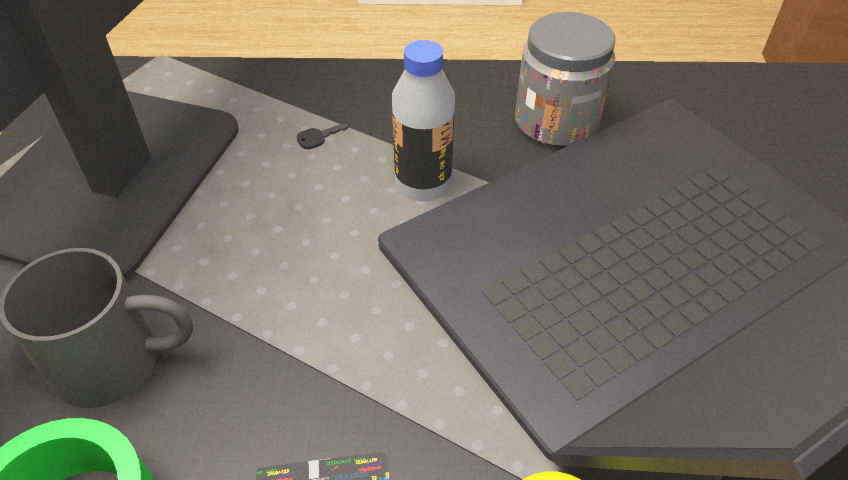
**Question:** distance camera the jar at x=564, y=77
Round it.
**Answer:** ~62 cm

**Question:** distance camera the bottle at x=423, y=124
Round it.
**Answer:** ~57 cm

**Question:** distance camera the point at x=532, y=178
Round it.
**Answer:** ~64 cm

